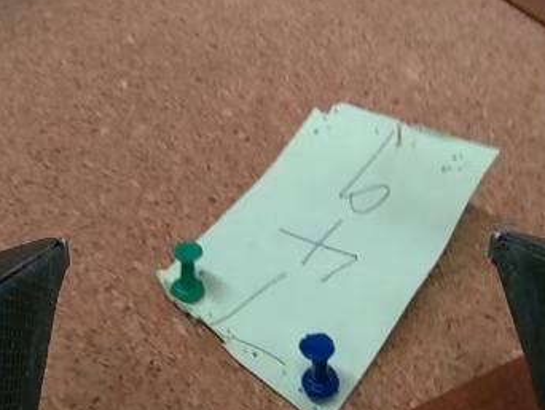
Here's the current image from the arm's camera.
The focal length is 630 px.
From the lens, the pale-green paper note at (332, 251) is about 6 inches away.
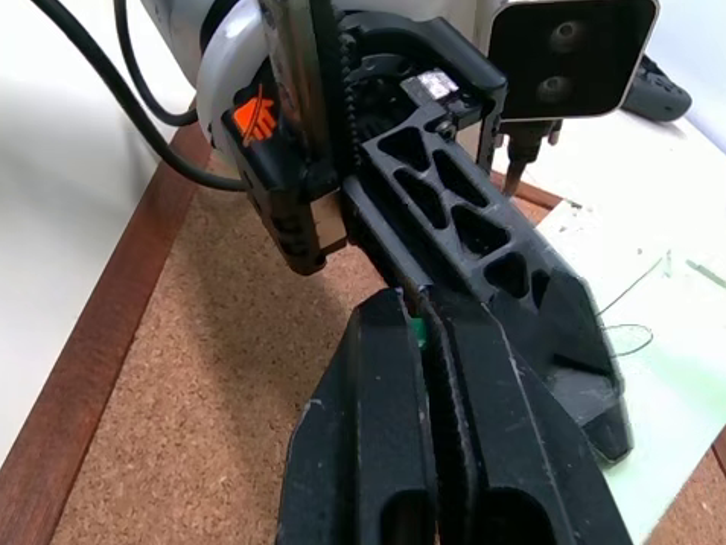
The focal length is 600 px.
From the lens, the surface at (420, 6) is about 6 inches away.
